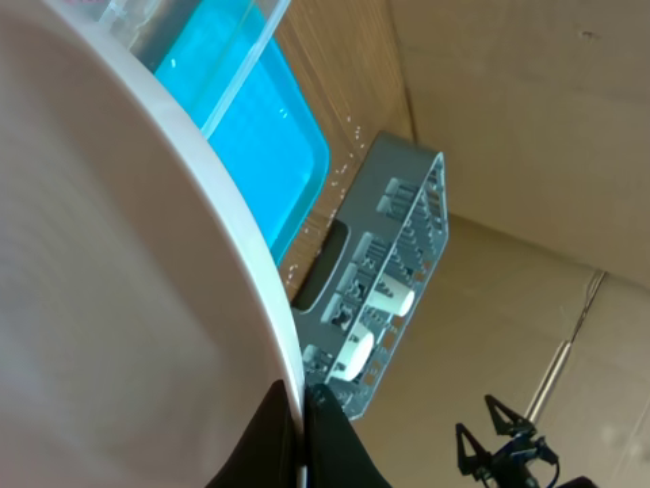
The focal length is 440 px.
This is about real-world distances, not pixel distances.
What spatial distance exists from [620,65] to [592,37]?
49 millimetres

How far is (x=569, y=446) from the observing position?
1.031 m

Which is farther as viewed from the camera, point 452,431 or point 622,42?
point 452,431

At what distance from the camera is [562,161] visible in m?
0.720

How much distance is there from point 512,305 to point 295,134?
0.856m

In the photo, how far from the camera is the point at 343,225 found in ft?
2.264

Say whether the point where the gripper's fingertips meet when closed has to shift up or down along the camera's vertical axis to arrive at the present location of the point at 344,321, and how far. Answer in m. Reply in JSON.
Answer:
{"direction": "down", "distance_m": 0.082}

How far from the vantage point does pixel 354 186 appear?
70.3cm

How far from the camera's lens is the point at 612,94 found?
53.0 cm

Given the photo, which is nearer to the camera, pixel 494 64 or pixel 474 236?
pixel 494 64

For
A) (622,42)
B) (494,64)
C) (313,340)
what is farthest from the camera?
(313,340)

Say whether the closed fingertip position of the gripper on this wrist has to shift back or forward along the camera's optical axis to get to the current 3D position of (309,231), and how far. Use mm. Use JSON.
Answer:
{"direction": "forward", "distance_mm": 537}

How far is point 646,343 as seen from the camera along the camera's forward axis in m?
1.031

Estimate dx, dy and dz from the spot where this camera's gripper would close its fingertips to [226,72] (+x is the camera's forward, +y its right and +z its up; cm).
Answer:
(12.5, -4.4, 12.1)

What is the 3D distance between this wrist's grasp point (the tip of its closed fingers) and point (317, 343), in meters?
0.569

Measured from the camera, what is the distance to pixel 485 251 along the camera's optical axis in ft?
3.839

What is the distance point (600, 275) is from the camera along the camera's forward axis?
3.560 ft

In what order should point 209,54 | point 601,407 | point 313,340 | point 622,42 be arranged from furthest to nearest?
point 601,407
point 313,340
point 622,42
point 209,54

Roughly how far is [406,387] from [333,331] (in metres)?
0.576

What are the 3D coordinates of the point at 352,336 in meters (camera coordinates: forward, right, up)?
(0.754, 0.046, -0.158)

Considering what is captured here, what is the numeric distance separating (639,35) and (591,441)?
920 millimetres

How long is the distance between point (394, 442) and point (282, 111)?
95.0 centimetres

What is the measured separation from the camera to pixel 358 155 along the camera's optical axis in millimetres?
678

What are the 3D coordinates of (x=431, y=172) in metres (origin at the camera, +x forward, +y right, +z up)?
(0.757, 0.179, 0.120)

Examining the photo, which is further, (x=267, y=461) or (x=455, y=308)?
(x=455, y=308)

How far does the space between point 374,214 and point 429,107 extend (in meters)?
0.229

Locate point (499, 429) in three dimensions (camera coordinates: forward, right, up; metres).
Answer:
(0.728, 0.282, -0.301)
